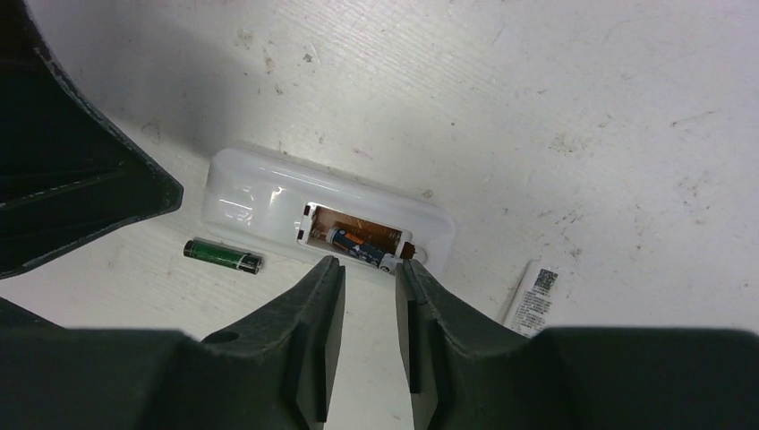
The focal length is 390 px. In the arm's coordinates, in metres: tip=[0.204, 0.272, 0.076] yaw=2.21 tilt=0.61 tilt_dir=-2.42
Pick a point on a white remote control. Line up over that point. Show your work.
White remote control: at (260, 197)
Going straight down, the gripper lands at: (376, 224)
Gap right in the image ~ -0.058 m
Gap up in the image ~ 0.014 m
Image right, in the arm's axes = (cos(yaw), sin(yaw)) = (cos(2.21), sin(2.21)) = (-0.597, 0.803)
Image up, in the arm's axes = (-sin(yaw), cos(yaw)) = (-0.803, -0.597)
Move = gap right * image right + gap up * image up = -0.058 * (-0.597, 0.803) + 0.014 * (-0.803, -0.597) = (0.023, -0.055) m
New position = tip + move = (0.204, 0.272) + (0.023, -0.055) = (0.227, 0.217) m
Length of the move = sqrt(0.023**2 + (-0.055)**2) = 0.060 m
Lined up before moving (within 0.02 m)? 0.060 >= 0.02, so no
